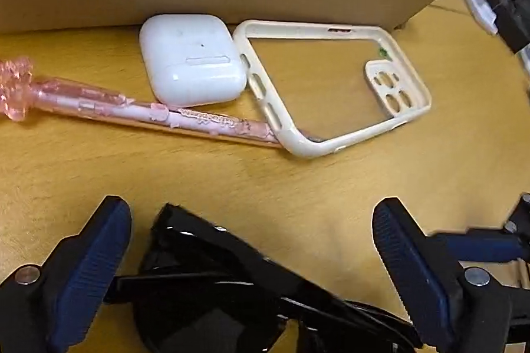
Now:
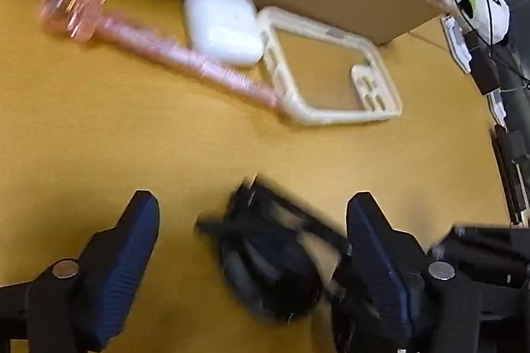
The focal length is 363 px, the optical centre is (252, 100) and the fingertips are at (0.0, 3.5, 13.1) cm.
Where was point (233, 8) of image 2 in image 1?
[197, 34]
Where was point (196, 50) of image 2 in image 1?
[158, 100]
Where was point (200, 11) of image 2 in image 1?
[157, 49]
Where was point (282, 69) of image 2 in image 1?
[273, 98]
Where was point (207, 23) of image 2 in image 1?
[168, 62]
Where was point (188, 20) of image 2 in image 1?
[146, 62]
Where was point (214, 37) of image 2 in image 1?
[179, 76]
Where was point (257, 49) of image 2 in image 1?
[238, 77]
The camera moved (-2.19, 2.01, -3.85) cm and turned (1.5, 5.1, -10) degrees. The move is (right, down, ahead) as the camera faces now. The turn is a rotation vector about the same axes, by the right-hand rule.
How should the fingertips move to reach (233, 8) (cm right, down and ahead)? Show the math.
Same point in image 1: (197, 34)
Lens distortion: small
Corrected for the turn = (197, 34) rotated by (-1.5, -5.1, 10) degrees = (176, 31)
Parallax in x = 176 − 233 = -57 px
Pixels from centre = 176 − 252 = -76 px
Depth = (focal length × move right − pixels from centre × move ahead) / parallax = (363 × (-2.19) − (-76) × (-3.85)) / (-57) = (-794.97 − 292.6) / (-57) = -1087.57 / (-57) = 19.1 cm
Right of the camera ≈ -1.0 cm
Down from the camera ≈ -5.0 cm
From the fingertips = (right, down, depth) − fingertips = (-1.0, -5.0, 19.1) − (0.0, 3.5, 13.1) = (-1.0, -8.5, 6.0) cm
If I closed now, would that point be between the fingertips? no
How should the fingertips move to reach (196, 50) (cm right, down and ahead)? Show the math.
Same point in image 1: (158, 100)
Lens distortion: small
Corrected for the turn = (158, 100) rotated by (-1.5, -5.1, 10) degrees = (123, 90)
Parallax in x = 123 − 196 = -73 px
Pixels from centre = 123 − 252 = -129 px
Depth = (focal length × move right − pixels from centre × move ahead) / parallax = (363 × (-2.19) − (-129) × (-3.85)) / (-73) = (-794.97 − 496.65) / (-73) = -1291.62 / (-73) = 17.7 cm
Right of the camera = (x − centre x) × depth / focal length = (196 − 252) × 17.7 / 363 = -2.7 cm
Down from the camera = (y − centre y) × depth / focal length = (50 − 100) × 17.7 / 363 = -2.4 cm
From the fingertips = (right, down, depth) − fingertips = (-2.7, -2.4, 17.7) − (0.0, 3.5, 13.1) = (-2.7, -5.9, 4.6) cm
If I closed now, would that point be between the fingertips? no
